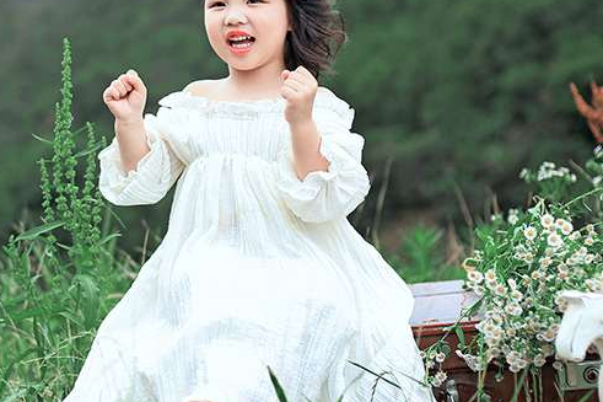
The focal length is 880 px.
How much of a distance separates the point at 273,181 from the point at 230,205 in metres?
0.13

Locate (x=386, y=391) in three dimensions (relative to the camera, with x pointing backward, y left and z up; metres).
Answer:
(-2.29, -0.21, -0.48)

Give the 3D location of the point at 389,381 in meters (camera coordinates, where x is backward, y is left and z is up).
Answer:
(-2.20, -0.21, -0.44)

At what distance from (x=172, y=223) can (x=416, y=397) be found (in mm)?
794

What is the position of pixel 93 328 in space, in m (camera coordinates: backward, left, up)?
(-2.70, 0.64, -0.40)

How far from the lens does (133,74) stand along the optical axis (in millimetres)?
2303

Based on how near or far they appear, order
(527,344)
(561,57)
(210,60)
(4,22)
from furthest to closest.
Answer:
(4,22), (210,60), (561,57), (527,344)

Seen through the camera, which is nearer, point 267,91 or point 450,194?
point 267,91

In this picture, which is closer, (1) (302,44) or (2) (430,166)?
(1) (302,44)

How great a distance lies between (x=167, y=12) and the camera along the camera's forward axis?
14367mm

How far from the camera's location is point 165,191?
2544mm

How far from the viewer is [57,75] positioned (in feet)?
46.3

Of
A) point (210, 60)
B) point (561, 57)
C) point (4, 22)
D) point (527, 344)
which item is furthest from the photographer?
point (4, 22)

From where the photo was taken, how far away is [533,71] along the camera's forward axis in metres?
10.6

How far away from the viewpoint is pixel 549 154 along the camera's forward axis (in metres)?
9.42

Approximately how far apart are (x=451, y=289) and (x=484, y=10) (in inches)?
369

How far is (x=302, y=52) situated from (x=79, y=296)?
104 centimetres

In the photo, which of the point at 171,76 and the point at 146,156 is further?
the point at 171,76

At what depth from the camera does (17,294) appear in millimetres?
3653

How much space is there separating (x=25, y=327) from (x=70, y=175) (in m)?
1.06

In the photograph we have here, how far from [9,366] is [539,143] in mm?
7978

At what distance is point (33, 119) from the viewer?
13723 mm

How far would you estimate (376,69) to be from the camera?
12.2 meters
